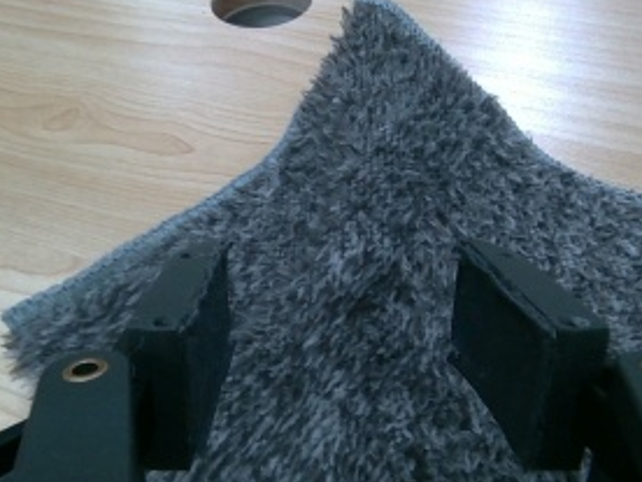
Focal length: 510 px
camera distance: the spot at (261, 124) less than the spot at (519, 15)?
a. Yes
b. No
a
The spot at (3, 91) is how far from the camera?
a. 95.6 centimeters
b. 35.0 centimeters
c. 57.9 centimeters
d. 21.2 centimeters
d
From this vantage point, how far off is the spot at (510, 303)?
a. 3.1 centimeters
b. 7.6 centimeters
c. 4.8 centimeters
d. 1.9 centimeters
b
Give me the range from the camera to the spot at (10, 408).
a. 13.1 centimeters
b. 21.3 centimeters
a
